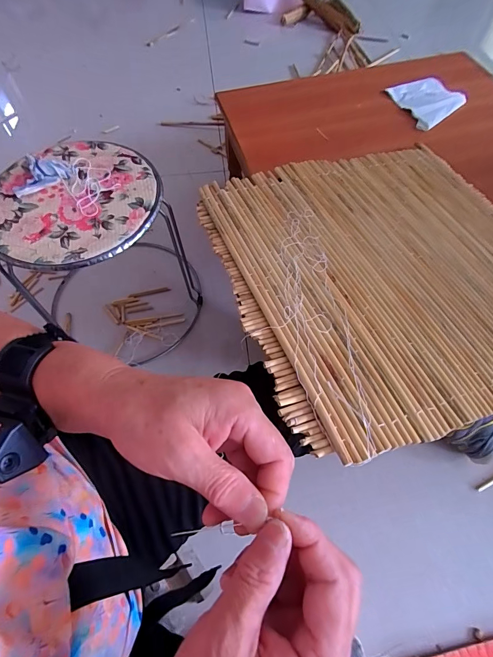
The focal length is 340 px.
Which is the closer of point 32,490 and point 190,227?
point 32,490

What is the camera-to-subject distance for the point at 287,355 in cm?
39.2

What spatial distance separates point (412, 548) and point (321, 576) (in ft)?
1.755

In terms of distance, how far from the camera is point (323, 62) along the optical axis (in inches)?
53.95

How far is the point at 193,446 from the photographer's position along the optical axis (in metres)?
0.176

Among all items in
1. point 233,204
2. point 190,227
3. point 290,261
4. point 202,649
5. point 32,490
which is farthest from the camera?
point 190,227

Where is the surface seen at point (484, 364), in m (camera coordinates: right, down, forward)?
(0.289, 0.044, 0.415)

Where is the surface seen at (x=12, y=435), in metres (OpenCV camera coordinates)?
(-0.140, 0.064, 0.204)

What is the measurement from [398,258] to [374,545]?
1.539 feet

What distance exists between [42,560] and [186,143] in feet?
4.125

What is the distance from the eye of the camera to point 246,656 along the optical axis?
0.146 m

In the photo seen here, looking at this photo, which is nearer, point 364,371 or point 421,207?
point 364,371

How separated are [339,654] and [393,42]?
73.94 inches

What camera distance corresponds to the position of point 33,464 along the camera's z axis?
0.216m

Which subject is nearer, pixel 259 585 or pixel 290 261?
pixel 259 585

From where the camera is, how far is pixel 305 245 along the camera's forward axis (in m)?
0.497

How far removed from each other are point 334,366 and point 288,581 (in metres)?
0.231

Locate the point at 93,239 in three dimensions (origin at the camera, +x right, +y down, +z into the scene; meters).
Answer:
(-0.230, -0.134, 0.513)

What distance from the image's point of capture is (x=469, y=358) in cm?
41.7

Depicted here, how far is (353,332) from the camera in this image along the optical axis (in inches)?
16.35

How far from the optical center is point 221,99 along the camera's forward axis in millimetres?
839

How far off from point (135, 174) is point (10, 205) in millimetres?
204

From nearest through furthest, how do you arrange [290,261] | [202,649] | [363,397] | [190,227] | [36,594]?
1. [202,649]
2. [36,594]
3. [363,397]
4. [290,261]
5. [190,227]
